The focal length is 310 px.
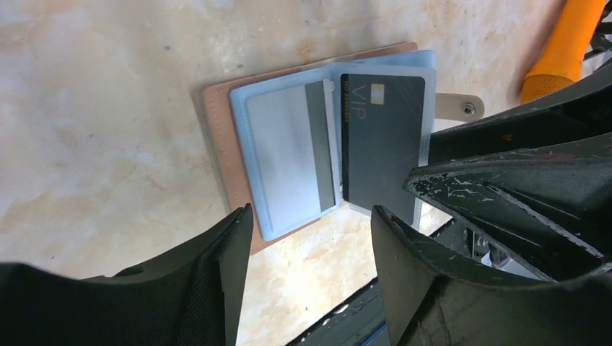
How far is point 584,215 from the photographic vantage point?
4.93 inches

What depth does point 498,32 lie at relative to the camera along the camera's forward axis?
288 mm

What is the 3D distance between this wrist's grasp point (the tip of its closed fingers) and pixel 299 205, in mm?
48

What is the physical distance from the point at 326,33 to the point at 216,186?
0.366ft

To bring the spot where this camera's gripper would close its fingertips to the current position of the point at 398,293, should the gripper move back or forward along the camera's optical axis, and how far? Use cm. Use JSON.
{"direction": "back", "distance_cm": 4.8}

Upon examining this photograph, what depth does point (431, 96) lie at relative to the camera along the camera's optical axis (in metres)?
0.149

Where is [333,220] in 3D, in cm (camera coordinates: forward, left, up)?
(23.7, -1.7, -3.6)

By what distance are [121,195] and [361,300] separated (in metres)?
0.223

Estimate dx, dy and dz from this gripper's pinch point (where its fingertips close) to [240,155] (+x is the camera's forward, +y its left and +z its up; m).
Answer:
(0.024, 0.039, 0.029)

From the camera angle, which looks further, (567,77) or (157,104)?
(567,77)

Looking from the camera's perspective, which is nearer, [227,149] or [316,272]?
[227,149]

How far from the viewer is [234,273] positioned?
11.3cm

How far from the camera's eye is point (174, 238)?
17.1 centimetres

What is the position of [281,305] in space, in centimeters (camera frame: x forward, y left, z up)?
(23.3, 2.2, -9.9)

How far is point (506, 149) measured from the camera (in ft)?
0.509

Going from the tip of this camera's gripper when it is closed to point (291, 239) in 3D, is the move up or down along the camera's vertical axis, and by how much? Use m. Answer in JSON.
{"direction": "down", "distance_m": 0.028}

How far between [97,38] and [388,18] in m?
0.171

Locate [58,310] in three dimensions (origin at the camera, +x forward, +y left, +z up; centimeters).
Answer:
(4.0, 3.3, -1.8)

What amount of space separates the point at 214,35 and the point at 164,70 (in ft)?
0.097

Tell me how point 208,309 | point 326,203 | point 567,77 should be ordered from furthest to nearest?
1. point 567,77
2. point 326,203
3. point 208,309

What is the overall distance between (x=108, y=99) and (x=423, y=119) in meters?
0.147

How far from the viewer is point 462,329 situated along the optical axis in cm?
6.0

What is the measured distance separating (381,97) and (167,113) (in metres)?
0.109

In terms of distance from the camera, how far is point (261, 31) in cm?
16.5

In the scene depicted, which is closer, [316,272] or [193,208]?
[193,208]

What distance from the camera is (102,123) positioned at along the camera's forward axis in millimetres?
137

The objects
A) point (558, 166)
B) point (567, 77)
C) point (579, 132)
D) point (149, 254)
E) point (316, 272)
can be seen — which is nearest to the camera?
point (558, 166)
